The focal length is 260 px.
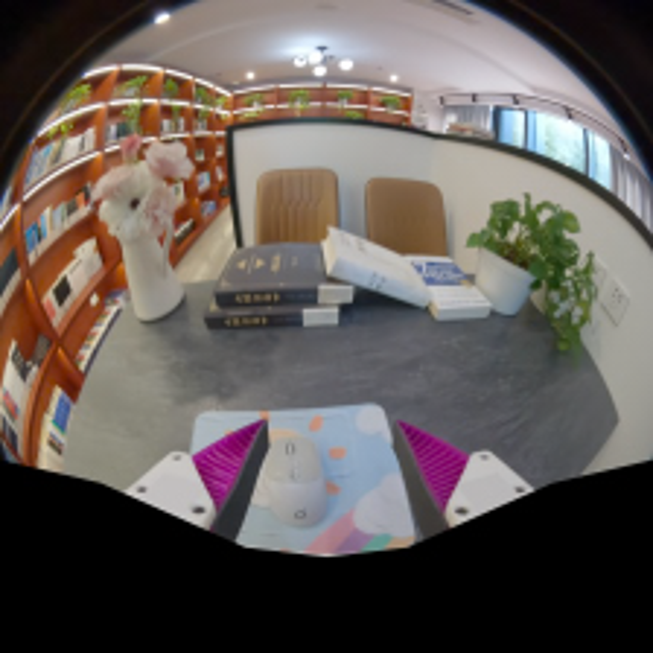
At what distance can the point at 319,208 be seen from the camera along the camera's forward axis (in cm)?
117.2

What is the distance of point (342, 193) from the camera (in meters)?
1.265

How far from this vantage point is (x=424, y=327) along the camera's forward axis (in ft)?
1.448

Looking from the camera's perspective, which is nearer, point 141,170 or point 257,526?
point 257,526

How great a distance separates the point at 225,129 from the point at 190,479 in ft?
4.870

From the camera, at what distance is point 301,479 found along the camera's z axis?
0.218m

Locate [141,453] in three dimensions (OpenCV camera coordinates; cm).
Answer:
(-25.5, 17.5, 24.2)

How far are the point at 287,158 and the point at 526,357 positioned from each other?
1.337m

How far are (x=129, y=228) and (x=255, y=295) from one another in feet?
0.828

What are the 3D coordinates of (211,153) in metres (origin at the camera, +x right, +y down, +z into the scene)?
(-1.743, -2.599, 2.864)

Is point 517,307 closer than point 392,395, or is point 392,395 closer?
point 392,395

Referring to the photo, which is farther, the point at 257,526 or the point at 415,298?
the point at 415,298

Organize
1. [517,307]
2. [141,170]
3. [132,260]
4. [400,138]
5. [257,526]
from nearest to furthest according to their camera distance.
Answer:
1. [257,526]
2. [141,170]
3. [132,260]
4. [517,307]
5. [400,138]

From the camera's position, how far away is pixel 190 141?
6.591ft

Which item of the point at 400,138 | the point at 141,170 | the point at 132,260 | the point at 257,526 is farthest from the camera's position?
the point at 400,138

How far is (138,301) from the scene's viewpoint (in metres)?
0.416

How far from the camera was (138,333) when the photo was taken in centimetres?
41.4

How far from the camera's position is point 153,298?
0.422 meters

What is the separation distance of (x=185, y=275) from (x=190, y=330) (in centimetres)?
217.0

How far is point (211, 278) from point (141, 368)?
2.010 meters

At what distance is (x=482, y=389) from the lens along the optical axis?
33.8 cm

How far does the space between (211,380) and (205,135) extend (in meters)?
3.792

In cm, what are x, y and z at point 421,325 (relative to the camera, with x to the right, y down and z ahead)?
(17.3, -0.1, 44.7)
